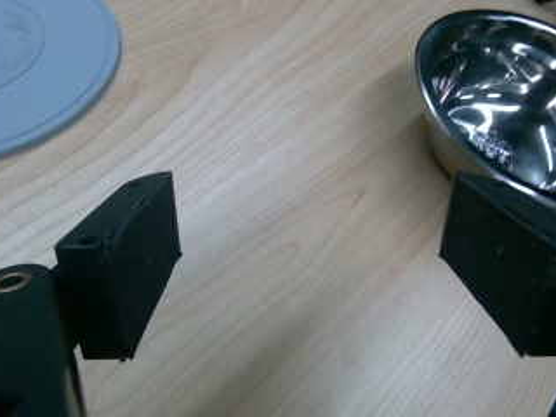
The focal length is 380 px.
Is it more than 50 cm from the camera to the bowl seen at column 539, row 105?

no

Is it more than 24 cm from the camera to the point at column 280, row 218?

no

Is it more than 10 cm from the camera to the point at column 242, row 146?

yes

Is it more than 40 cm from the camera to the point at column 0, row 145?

no

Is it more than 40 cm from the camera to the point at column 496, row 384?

no

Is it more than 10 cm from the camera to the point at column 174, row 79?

yes

